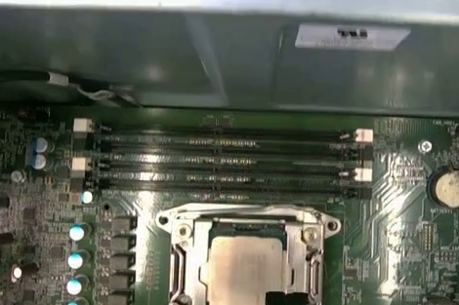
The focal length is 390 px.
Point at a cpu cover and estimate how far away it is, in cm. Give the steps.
Location: (245, 216)
Edges: (169, 269), (322, 275)
Size in pixels = √((322 - 169)² + (275 - 269)²) = 153 px
Physical size ≈ 8.3 cm
Distance = focal length × physical size / size in pixels = 390 × 8.3 / 153 = 21.2 cm
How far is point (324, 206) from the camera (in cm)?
21.7
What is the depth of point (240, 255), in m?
0.21
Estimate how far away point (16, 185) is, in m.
0.21
